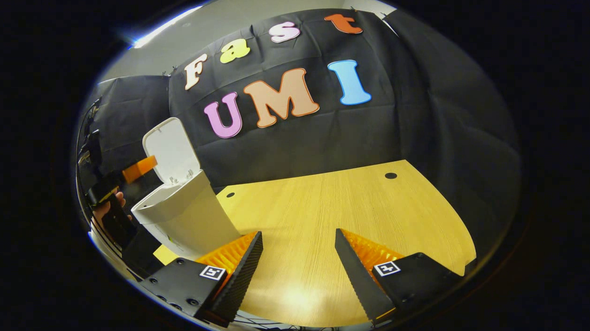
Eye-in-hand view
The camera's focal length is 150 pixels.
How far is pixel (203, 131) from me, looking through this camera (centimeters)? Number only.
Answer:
93.6
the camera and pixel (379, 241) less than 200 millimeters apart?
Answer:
no
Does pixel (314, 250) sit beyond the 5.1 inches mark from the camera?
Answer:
yes
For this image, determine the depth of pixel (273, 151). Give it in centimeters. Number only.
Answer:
85.0
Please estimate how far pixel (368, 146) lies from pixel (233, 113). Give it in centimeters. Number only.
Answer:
78.2
